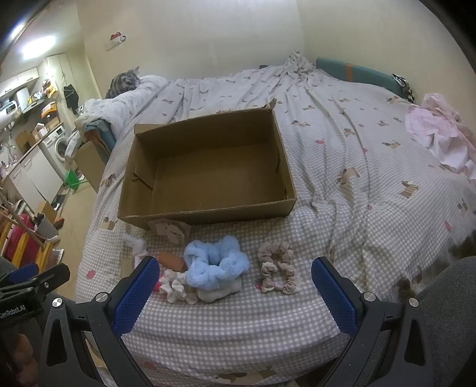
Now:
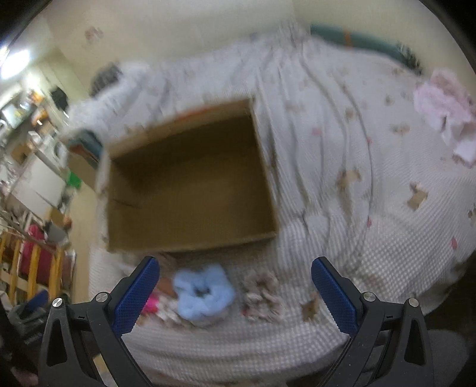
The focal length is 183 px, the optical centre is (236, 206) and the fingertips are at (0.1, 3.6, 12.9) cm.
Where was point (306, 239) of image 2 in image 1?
[316, 218]
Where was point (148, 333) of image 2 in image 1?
[145, 311]
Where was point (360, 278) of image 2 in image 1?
[369, 250]
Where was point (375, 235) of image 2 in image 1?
[376, 215]
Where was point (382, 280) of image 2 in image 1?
[388, 251]
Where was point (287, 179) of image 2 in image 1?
[295, 174]
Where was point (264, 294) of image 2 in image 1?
[279, 265]
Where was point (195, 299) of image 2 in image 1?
[208, 265]
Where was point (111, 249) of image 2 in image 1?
[121, 215]
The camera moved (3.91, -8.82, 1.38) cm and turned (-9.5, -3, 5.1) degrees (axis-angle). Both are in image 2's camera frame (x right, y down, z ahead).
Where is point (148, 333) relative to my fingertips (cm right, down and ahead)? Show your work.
Same point in image 1: (145, 311)
Lens distortion: too large to triangulate
Depth ≈ 22.6 cm
Right of the camera ≈ -14.8 cm
Down from the camera ≈ 21.4 cm
Offset = (right, down, depth) - fingertips = (-14.8, 21.4, 22.6) - (0.1, 3.6, 12.9) = (-14.9, 17.8, 9.7) cm
Between the fingers? no
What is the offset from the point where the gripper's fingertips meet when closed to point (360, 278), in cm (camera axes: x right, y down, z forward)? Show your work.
Same point in image 1: (369, 250)
Lens distortion: too large to triangulate
Depth ≈ 19.7 cm
Right of the camera ≈ 17.2 cm
Down from the camera ≈ 10.0 cm
Offset = (right, down, depth) - fingertips = (17.2, 10.0, 19.7) - (0.1, 3.6, 12.9) = (17.1, 6.4, 6.8) cm
Between the fingers? no
